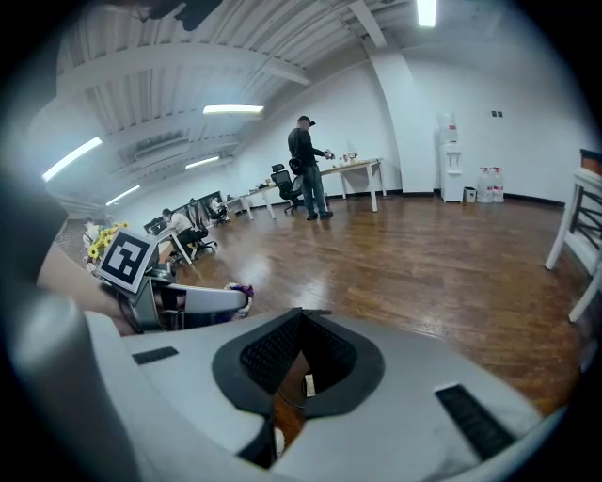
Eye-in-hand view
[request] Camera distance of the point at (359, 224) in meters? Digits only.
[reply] 1.76
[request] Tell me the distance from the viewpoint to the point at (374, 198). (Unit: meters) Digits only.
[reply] 1.90
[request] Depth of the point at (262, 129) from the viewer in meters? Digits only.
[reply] 3.50
